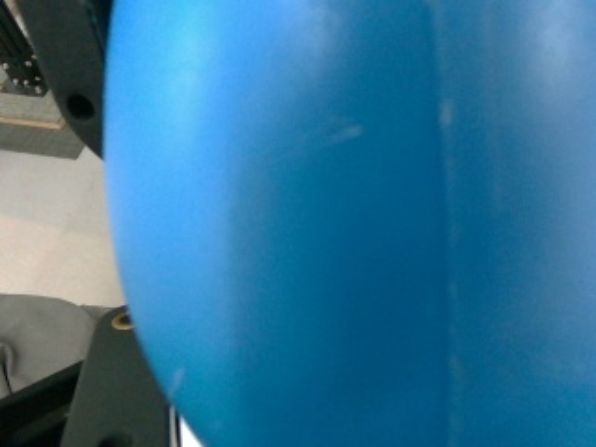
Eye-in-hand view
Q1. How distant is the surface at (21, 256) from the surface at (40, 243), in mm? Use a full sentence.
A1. The surface at (21, 256) lies at a distance from the surface at (40, 243) of about 54mm.

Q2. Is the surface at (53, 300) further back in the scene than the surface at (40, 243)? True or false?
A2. false

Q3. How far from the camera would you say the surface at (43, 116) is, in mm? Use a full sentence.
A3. The depth of the surface at (43, 116) is 1358mm.

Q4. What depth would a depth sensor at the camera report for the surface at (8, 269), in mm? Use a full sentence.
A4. The surface at (8, 269) is at a depth of 1076mm.

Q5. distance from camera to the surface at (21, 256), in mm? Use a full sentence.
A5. In this image, the depth of the surface at (21, 256) is roughly 1097mm.

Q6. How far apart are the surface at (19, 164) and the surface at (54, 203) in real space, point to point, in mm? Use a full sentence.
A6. The distance from the surface at (19, 164) to the surface at (54, 203) is 219mm.

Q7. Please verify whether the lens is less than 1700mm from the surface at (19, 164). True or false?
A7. true

